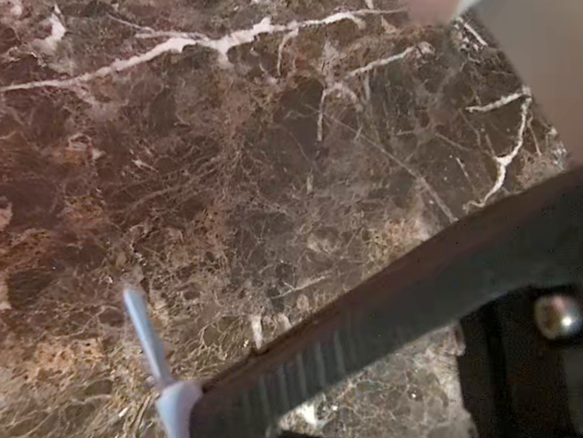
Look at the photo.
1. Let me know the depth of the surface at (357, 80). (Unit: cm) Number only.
38
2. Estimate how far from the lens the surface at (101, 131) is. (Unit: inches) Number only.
10
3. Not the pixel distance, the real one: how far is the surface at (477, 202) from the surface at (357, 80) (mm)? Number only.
118
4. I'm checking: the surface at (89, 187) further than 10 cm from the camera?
yes
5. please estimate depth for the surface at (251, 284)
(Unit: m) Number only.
0.26
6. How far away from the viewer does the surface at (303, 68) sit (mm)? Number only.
360
